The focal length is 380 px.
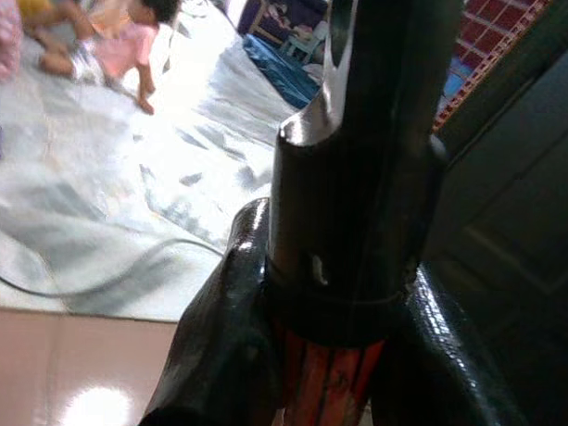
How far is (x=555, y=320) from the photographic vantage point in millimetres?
914

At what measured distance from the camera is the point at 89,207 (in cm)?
112.7

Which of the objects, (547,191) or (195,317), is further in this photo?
(547,191)

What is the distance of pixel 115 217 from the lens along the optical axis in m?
1.157

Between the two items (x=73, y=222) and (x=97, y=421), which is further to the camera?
(x=73, y=222)

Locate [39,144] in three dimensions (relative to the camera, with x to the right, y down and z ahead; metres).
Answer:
(-0.784, -0.221, 1.208)

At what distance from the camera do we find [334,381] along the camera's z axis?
2.48 inches

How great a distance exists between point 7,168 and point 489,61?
1269mm

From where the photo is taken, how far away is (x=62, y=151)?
1.241 meters

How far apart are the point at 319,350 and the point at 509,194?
3.235 ft

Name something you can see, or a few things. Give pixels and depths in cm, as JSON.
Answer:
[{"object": "red handle", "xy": [324, 389], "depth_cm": 6.4}]

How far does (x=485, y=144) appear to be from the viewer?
881mm

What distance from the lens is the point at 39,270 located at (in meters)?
0.904

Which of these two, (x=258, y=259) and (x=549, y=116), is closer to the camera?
(x=258, y=259)

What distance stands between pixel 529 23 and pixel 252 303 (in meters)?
0.957

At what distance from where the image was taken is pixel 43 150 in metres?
1.195

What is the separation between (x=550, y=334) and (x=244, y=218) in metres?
1.123

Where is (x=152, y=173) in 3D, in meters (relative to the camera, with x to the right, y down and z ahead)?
(-0.490, -0.146, 1.409)
